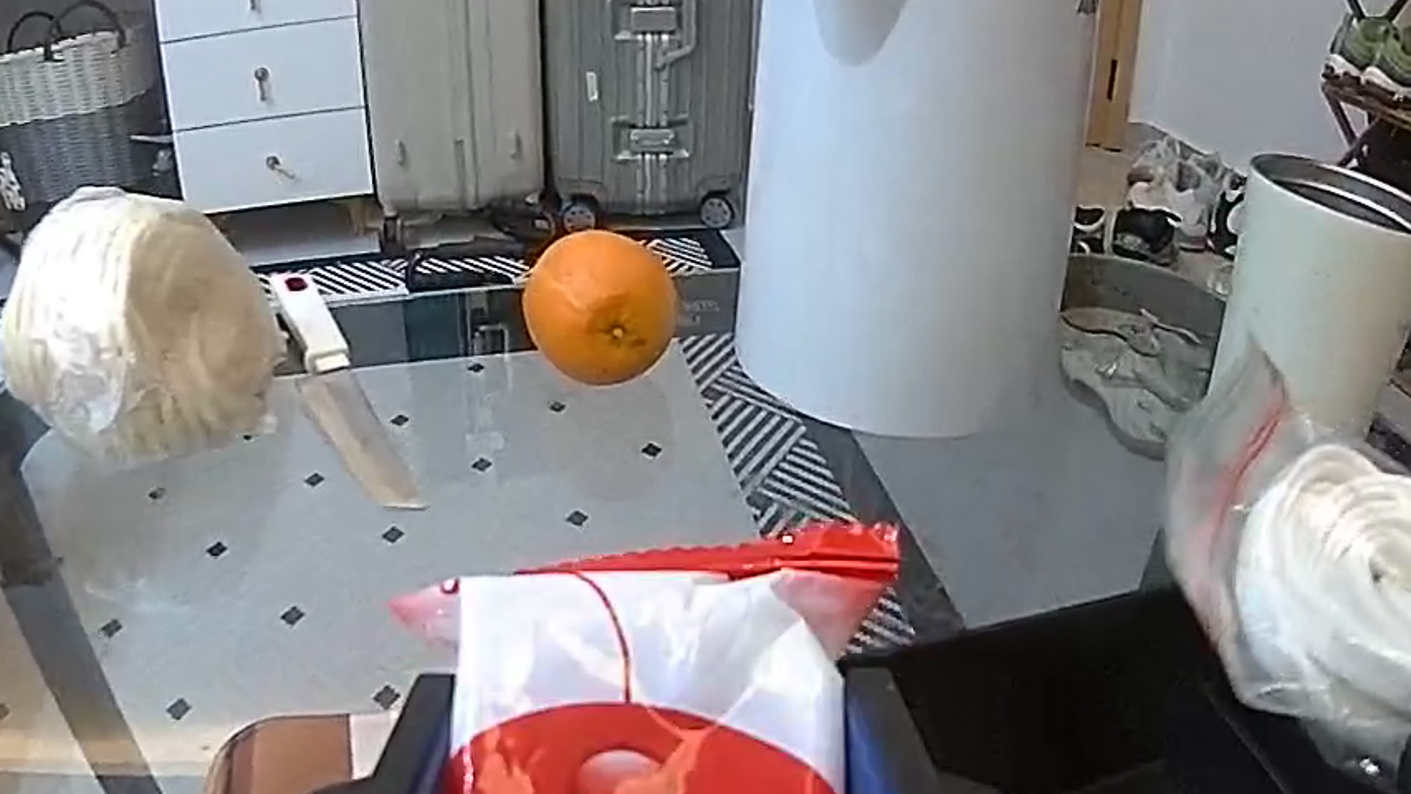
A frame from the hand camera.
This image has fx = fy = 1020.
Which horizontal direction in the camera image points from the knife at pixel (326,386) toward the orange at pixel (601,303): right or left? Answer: right
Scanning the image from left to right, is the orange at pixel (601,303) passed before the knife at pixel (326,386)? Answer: no
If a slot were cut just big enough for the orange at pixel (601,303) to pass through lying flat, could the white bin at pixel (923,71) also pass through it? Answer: no
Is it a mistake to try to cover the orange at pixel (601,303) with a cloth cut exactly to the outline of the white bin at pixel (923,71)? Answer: no
